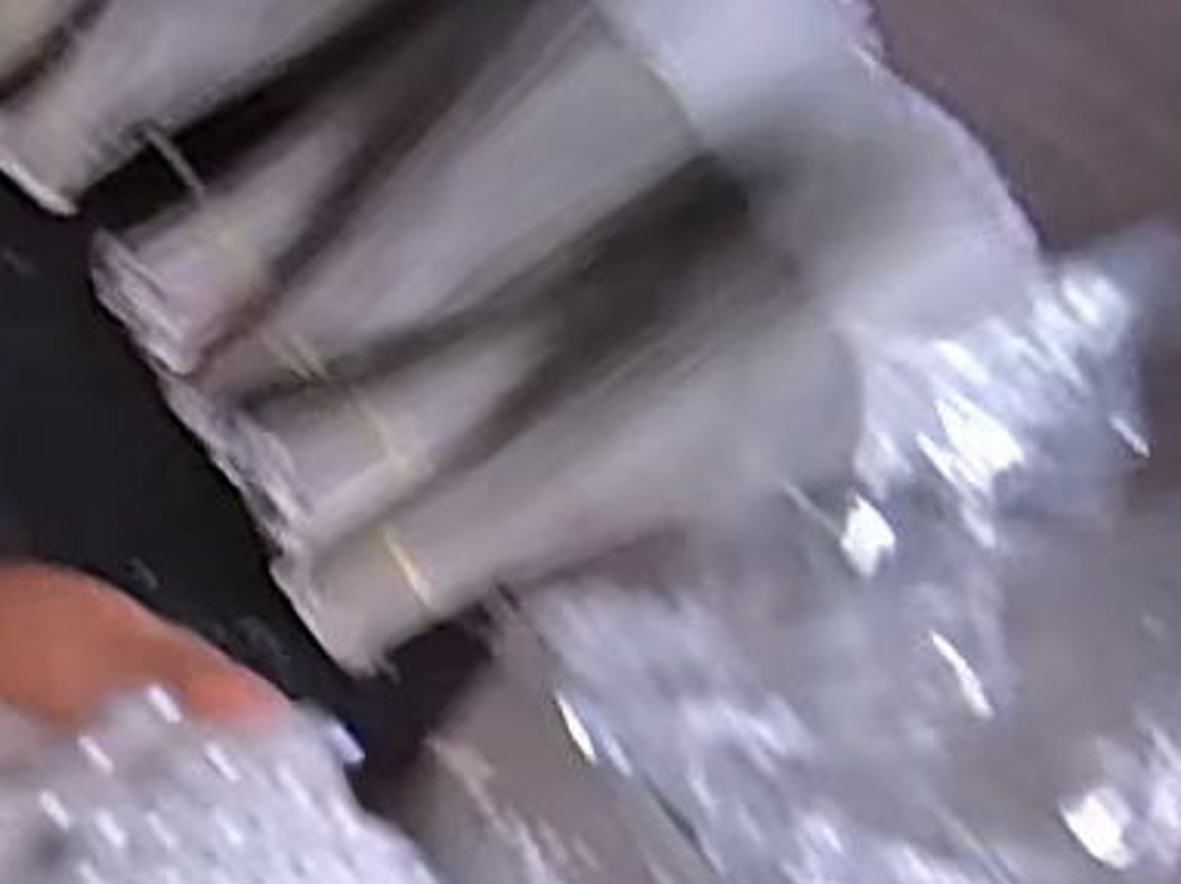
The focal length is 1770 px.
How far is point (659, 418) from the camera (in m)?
0.506
